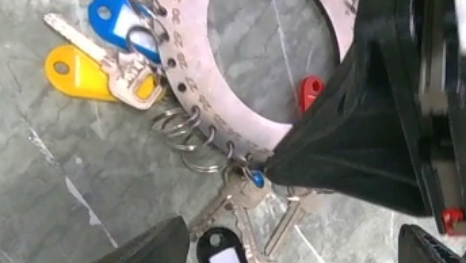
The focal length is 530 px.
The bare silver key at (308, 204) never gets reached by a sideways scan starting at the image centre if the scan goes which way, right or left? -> Left
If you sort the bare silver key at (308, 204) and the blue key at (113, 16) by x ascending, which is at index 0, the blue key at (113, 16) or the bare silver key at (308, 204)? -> The blue key
